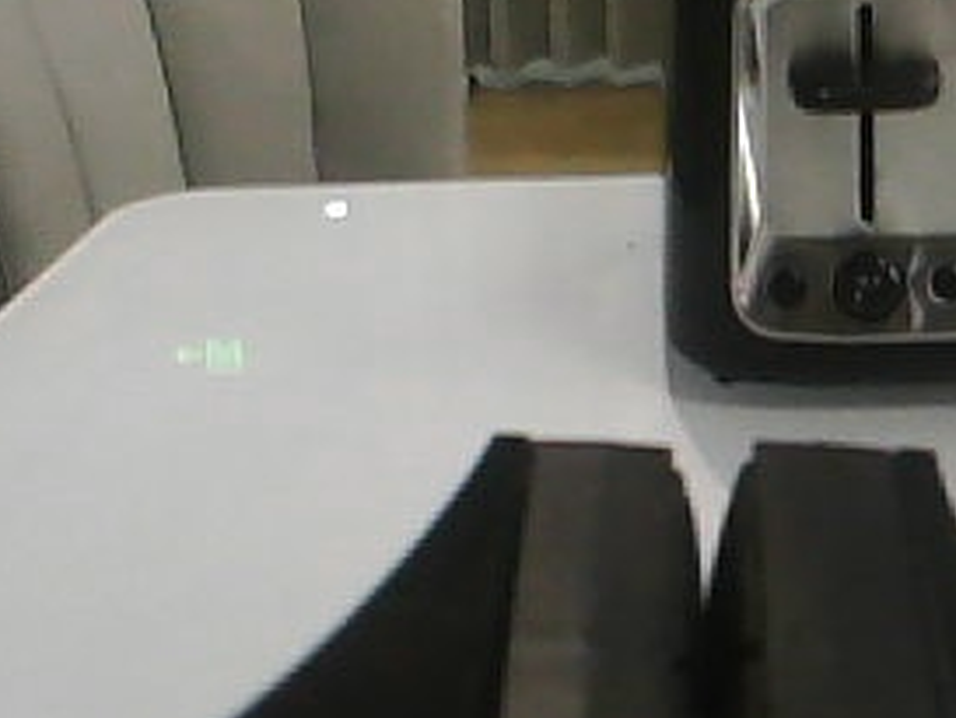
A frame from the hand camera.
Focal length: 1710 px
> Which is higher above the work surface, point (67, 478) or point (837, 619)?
point (837, 619)
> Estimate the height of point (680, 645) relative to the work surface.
around 215 millimeters
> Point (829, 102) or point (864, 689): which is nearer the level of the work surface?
point (829, 102)
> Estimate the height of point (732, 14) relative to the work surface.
around 150 millimeters
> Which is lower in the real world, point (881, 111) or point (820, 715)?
point (881, 111)
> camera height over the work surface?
around 266 millimeters
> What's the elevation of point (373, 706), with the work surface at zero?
around 219 millimeters
